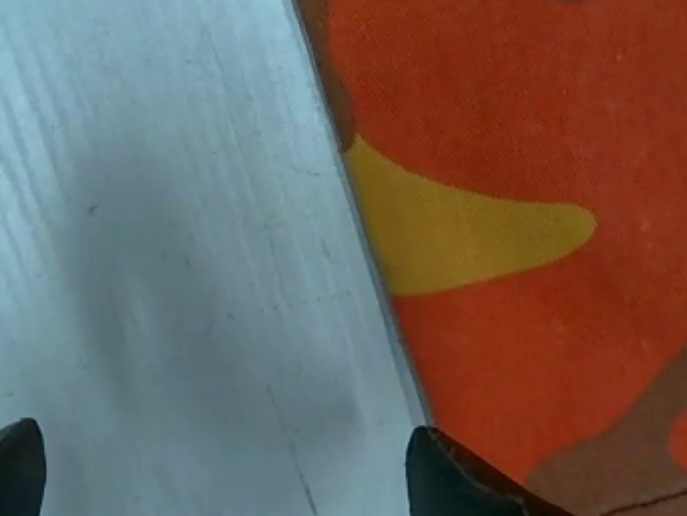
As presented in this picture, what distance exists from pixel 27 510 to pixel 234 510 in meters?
0.051

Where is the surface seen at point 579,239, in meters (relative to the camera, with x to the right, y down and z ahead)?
(0.045, -0.003, 0.160)

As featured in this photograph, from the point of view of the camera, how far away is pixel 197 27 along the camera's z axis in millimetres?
145

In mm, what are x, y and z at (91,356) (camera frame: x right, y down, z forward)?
(-52, 20, 156)

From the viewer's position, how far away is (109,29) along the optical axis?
144mm

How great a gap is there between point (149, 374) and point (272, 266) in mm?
34

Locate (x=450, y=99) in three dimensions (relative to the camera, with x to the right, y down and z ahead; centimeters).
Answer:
(1.9, -2.8, 15.1)

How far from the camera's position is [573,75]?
15.2 cm

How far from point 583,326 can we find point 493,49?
0.189 ft

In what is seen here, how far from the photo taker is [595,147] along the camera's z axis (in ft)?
0.510

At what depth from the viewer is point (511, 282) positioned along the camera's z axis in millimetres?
161

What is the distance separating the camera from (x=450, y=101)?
151mm

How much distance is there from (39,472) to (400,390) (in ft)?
0.245

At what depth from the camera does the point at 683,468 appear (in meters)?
0.174

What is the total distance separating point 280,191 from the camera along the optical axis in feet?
0.504

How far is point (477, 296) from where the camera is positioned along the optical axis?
160 millimetres

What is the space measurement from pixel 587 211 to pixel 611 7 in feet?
0.119
